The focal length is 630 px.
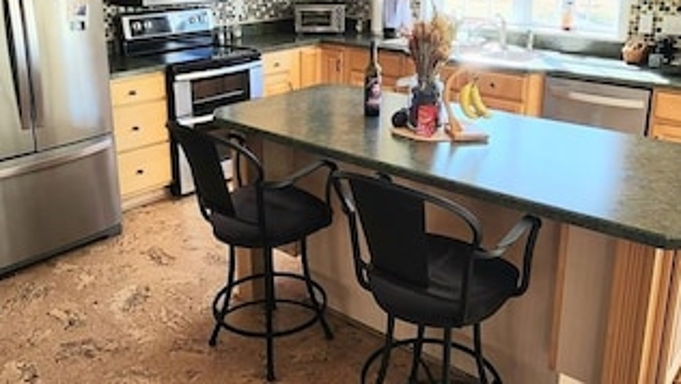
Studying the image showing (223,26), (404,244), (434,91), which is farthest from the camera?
(223,26)

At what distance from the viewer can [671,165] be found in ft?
6.73

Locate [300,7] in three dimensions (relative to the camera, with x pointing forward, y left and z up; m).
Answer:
(5.10, 0.34, 1.55)

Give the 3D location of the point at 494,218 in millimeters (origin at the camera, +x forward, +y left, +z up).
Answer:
(2119, -509, -81)

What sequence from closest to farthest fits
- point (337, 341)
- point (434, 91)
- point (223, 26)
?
point (434, 91)
point (337, 341)
point (223, 26)

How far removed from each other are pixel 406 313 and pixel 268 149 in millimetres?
1139

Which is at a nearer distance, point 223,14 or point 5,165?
point 5,165

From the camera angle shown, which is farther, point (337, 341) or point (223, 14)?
point (223, 14)

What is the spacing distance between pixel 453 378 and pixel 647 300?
954 millimetres

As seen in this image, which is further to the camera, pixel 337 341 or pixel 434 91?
pixel 337 341

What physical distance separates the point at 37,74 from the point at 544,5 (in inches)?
134

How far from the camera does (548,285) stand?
6.86 feet

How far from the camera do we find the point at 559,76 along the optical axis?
375 centimetres

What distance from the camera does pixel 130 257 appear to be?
349cm

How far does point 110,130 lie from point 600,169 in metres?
2.65

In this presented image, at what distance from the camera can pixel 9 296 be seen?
312 cm

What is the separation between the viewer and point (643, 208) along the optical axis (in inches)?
68.0

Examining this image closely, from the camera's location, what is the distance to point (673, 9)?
12.6 feet

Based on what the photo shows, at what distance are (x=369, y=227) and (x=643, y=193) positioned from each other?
31.0 inches

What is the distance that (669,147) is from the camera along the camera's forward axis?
2.22 m

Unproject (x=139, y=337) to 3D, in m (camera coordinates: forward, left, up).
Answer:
(2.80, 0.88, -0.62)

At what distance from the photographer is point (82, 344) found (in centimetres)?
276

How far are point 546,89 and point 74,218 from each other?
2859 millimetres
